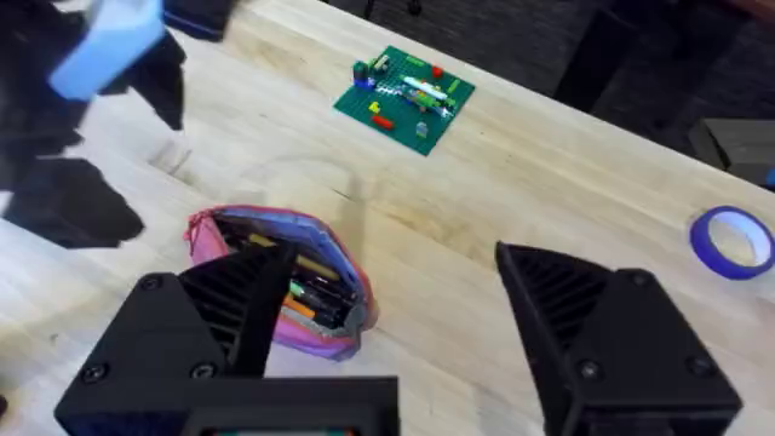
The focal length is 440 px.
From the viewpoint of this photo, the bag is 48.3cm away.
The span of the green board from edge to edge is 16.6cm.
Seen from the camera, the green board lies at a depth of 66.9cm.
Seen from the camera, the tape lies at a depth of 59.1cm.
